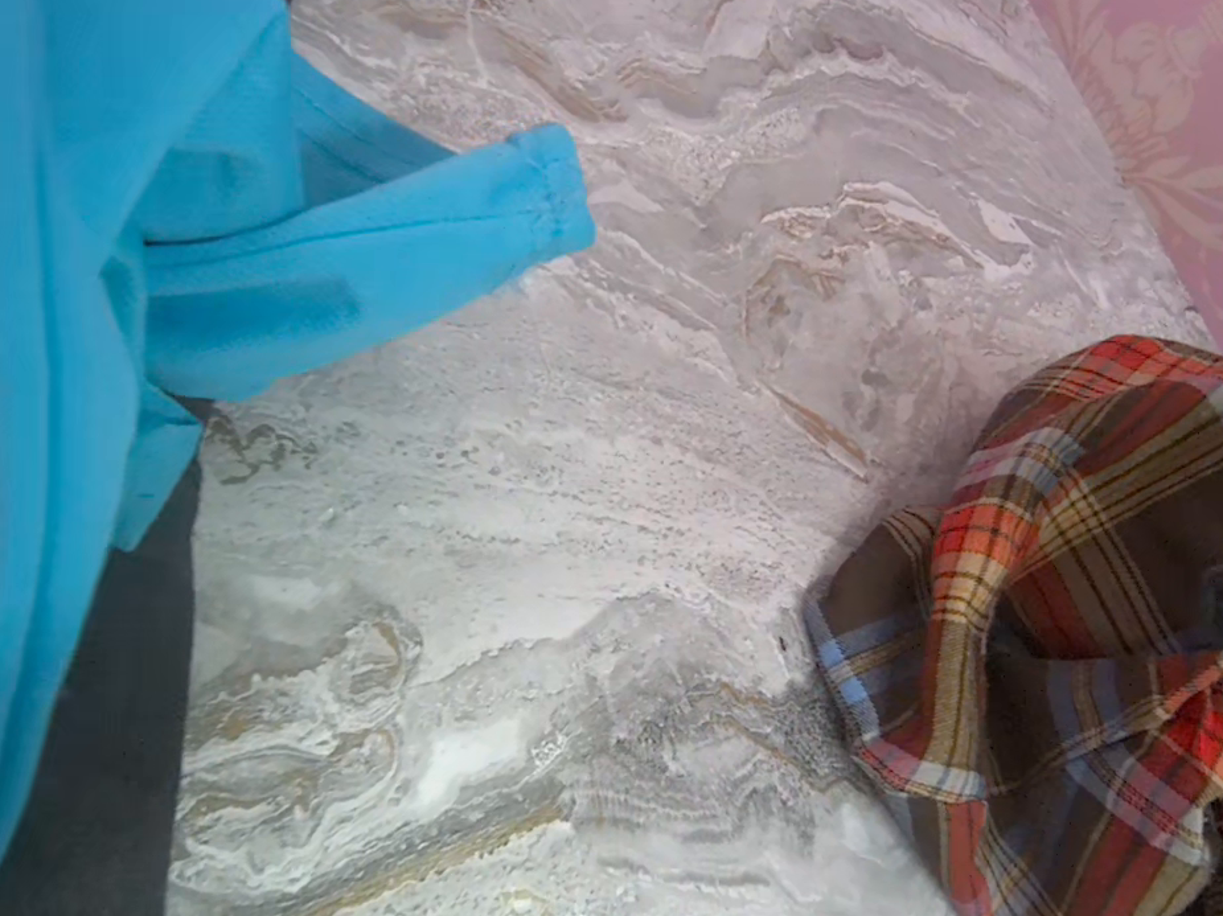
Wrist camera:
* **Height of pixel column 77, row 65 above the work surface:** 12 cm.
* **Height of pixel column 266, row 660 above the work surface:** 0 cm.
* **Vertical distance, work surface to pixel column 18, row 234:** 14 cm.
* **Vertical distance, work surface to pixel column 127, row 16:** 12 cm.
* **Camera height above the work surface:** 24 cm.
